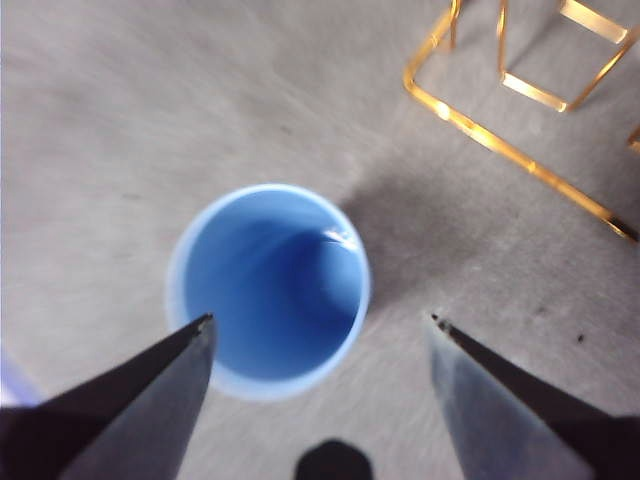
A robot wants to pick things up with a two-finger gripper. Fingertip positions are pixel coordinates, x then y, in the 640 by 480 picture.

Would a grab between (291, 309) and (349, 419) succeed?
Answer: Yes

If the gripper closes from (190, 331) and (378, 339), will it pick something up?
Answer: Yes

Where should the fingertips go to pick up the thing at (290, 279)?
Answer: [[192, 336], [379, 320]]

